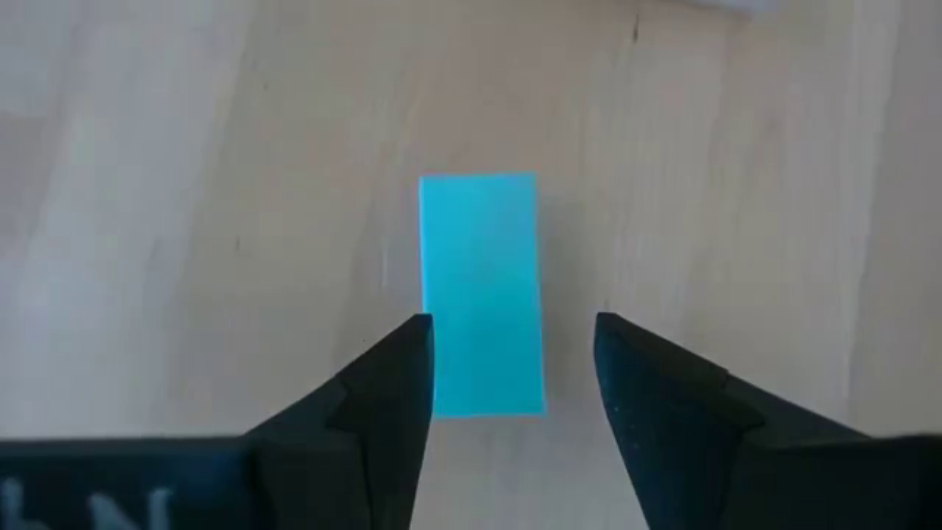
the teal block depth estimate (m) = 0.117
true width of the teal block (m) = 0.028
length of the teal block (m) = 0.058
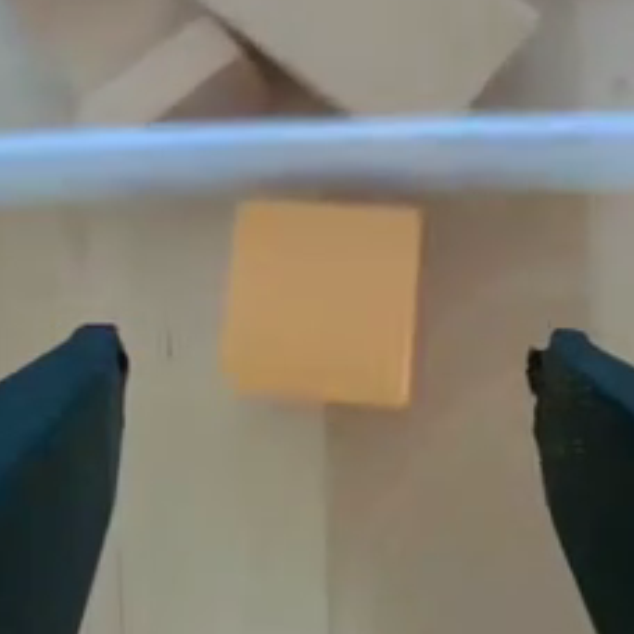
the pale wood block at (x=93, y=1) depth estimate (m) = 0.171
true width of the orange block at (x=323, y=276) (m) = 0.029
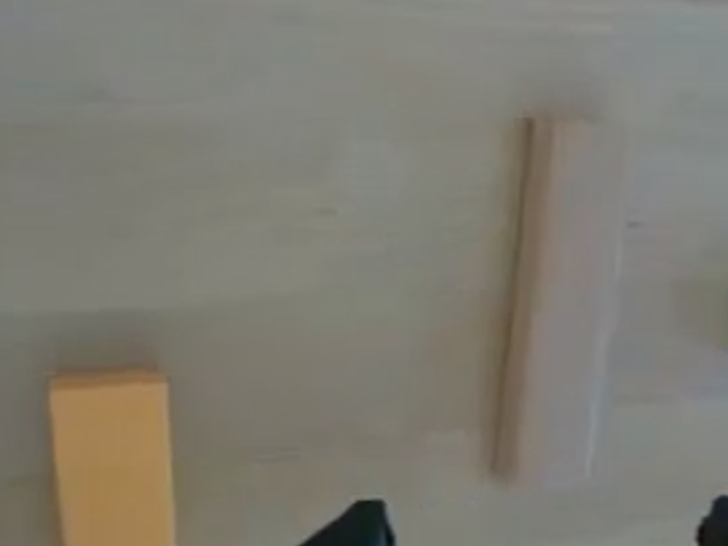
the long wooden block at (x=576, y=167) depth estimate (m) = 0.281
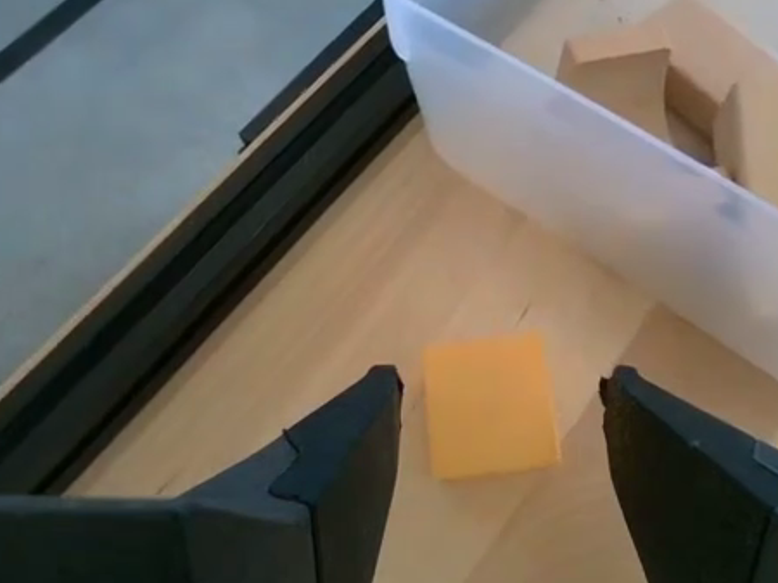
the small orange wooden block depth estimate (m) = 0.140
